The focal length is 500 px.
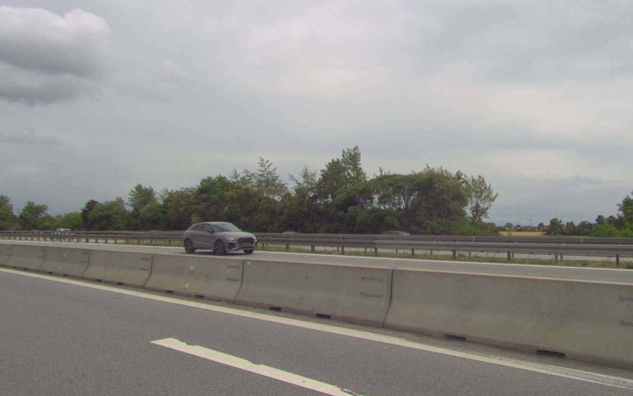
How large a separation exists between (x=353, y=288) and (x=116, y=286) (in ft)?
24.9

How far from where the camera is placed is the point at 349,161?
213 feet

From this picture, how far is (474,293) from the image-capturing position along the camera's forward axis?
613 centimetres

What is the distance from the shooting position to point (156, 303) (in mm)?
10029

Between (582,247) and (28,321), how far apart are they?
51.1 feet

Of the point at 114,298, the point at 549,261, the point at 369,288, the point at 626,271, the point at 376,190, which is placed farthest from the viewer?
the point at 376,190

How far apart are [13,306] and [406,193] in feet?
152

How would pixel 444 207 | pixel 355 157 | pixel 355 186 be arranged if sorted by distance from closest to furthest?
pixel 444 207, pixel 355 186, pixel 355 157

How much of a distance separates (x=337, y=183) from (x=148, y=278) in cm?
5151

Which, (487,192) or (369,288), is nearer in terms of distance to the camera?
(369,288)

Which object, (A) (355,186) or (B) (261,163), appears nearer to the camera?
(A) (355,186)

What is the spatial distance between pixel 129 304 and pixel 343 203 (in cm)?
5099

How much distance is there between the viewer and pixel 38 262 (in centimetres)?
1710

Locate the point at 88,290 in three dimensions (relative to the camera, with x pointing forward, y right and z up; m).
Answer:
(12.02, -5.31, -2.10)

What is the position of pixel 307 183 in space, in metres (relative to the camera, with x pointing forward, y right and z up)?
(76.90, -1.18, 2.09)

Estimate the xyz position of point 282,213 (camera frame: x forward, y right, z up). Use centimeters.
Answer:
(7091, -461, -212)

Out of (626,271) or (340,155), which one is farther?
(340,155)

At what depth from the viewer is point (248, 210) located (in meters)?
77.0

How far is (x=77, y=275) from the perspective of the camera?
1451cm

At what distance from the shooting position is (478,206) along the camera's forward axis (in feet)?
202

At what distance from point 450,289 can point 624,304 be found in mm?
2051

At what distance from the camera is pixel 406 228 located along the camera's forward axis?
5769 cm

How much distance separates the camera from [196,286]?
1046cm
